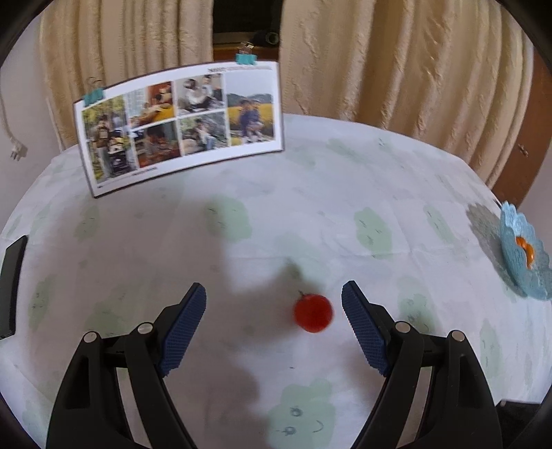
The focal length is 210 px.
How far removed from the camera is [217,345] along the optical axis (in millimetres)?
127

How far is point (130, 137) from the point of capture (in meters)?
0.21

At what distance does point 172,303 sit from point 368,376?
158mm

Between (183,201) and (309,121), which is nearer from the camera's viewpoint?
(183,201)

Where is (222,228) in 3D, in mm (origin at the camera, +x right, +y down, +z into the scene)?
(-49, 1, 200)

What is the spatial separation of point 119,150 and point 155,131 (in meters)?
0.06

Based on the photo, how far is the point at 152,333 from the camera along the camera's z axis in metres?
0.07

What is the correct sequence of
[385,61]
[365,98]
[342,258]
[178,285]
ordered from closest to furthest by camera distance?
[178,285]
[342,258]
[385,61]
[365,98]

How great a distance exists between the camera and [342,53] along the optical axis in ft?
1.28

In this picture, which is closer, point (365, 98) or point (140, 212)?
point (140, 212)

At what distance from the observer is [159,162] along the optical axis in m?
0.24

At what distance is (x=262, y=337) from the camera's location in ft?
0.44

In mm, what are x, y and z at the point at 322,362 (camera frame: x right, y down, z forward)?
(33, 93, 123)

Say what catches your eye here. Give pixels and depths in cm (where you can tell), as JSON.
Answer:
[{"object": "blue lace-edged dish", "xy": [518, 256]}, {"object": "red cherry tomato", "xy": [313, 313], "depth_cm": 13.0}, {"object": "cloud-print tablecloth", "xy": [345, 193], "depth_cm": 24.9}]

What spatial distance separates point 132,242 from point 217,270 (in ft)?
0.32

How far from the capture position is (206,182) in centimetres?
24.7

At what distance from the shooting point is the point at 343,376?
0.12 m

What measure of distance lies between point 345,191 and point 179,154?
22.0 centimetres
